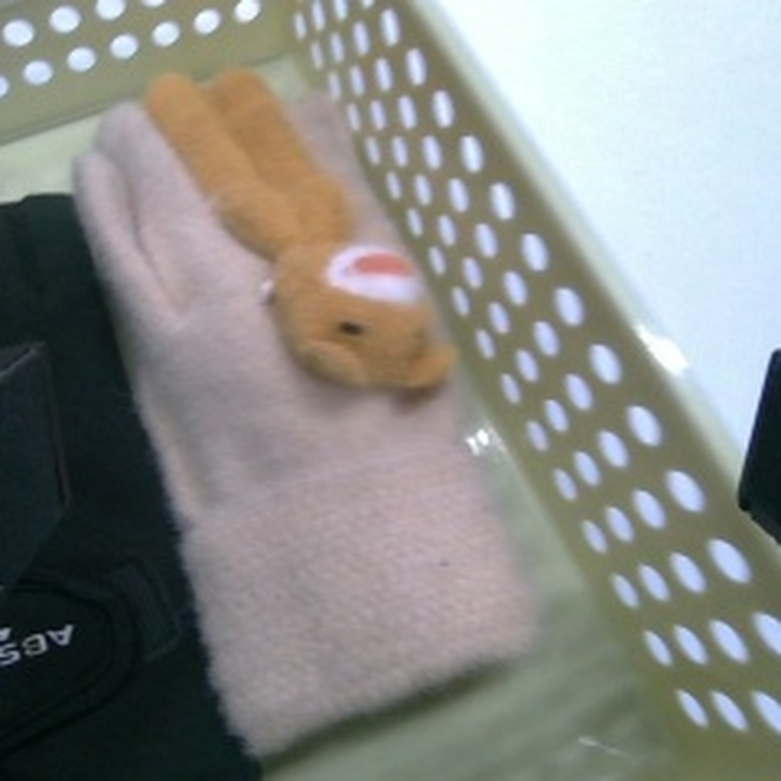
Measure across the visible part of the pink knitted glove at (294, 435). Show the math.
Real span ≈ 13.8 cm
Edge pixels: (201, 195), (396, 698)
Span in pixels = sqrt((396 - 201)^2 + (698 - 195)^2) = 539 px
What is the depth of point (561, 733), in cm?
18.3
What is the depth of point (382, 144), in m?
0.22
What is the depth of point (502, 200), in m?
0.17
